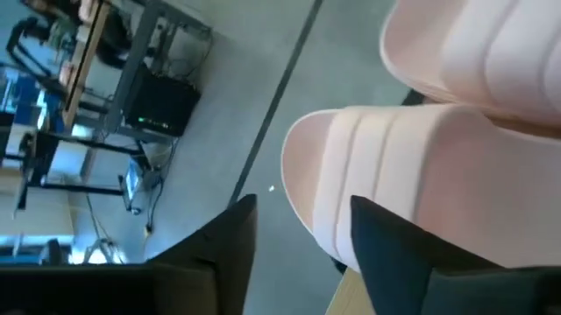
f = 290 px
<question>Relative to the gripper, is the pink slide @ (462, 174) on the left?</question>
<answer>No</answer>
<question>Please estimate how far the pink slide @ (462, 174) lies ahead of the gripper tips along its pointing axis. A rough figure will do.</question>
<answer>About 3 cm</answer>
